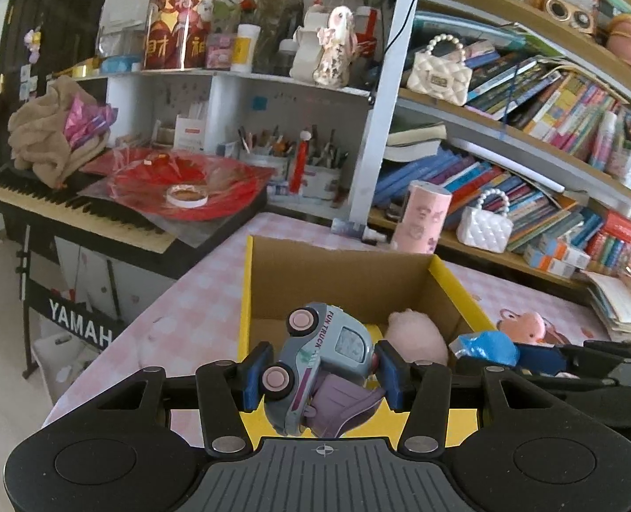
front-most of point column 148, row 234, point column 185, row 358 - point column 185, row 358
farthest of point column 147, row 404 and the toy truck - the toy truck
